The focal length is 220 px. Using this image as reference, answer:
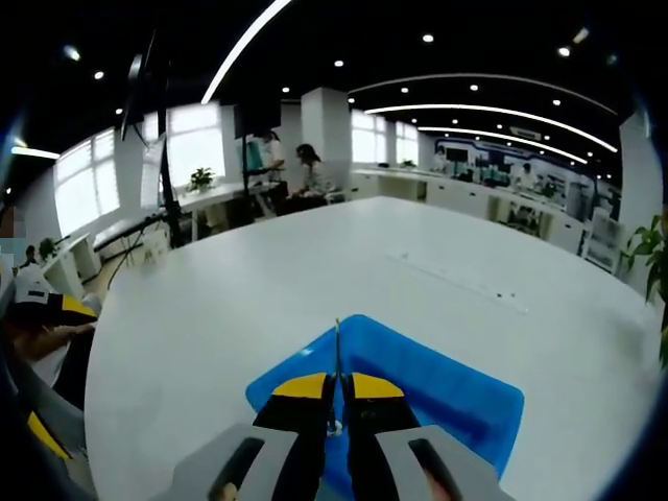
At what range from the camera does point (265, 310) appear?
28.1cm

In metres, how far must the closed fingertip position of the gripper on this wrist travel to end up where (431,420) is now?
0.098

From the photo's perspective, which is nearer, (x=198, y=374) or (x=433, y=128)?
(x=198, y=374)

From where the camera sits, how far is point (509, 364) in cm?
17.2

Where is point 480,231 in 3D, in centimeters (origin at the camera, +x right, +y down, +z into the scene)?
(44.9, -11.4, 57.8)

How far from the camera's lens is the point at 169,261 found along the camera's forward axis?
1.422ft

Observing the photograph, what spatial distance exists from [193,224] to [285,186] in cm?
106.3

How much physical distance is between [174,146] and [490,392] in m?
4.785

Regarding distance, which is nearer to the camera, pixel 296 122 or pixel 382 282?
pixel 382 282

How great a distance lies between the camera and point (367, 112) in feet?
15.194

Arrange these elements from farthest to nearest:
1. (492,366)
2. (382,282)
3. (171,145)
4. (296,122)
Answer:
(296,122) → (171,145) → (382,282) → (492,366)

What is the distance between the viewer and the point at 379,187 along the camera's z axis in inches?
119.26

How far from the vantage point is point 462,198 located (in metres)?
2.092

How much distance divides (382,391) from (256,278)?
0.318 metres

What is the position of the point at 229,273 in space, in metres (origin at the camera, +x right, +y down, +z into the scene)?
(-0.197, 0.011, 0.371)

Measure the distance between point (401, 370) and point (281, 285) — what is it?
0.742 feet

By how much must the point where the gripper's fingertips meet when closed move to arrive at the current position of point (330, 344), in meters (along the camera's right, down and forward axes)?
(-0.009, 0.001, 0.048)

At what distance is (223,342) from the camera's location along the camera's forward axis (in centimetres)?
22.5

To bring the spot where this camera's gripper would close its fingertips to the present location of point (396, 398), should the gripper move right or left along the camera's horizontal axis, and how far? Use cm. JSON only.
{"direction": "right", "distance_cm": 2.0}

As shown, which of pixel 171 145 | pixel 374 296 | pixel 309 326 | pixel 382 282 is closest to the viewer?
pixel 309 326

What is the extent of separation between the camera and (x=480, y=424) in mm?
118

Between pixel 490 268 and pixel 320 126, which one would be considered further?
pixel 320 126

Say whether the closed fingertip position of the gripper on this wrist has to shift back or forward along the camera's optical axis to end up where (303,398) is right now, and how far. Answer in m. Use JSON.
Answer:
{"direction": "back", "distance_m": 0.050}

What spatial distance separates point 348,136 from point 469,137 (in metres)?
3.434

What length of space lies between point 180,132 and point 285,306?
4.618 m

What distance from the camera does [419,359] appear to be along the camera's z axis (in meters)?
0.155

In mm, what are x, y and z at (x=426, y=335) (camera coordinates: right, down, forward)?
(103, 78, 232)
